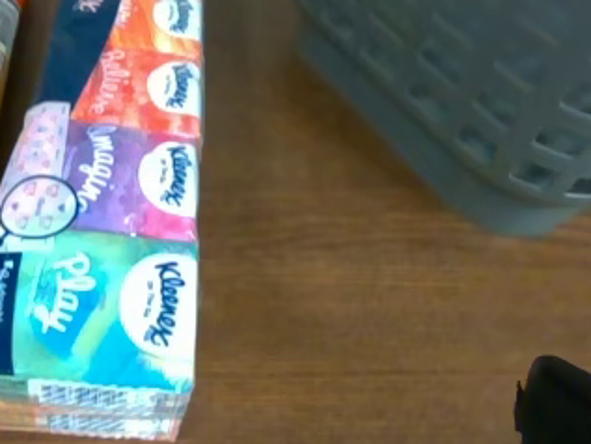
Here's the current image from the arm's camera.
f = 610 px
How far is pixel (94, 305) from me, looking through this camera? Measure in cm. Answer: 18.4 cm.
Is the camera more than 18 cm away from pixel (465, 28)? Answer: Yes.
Range to pixel (433, 353)? Measure in cm. Answer: 27.0 cm.
how far apart pixel (94, 305) and pixel (509, 38)
Measure in cm. Answer: 18.7 cm.
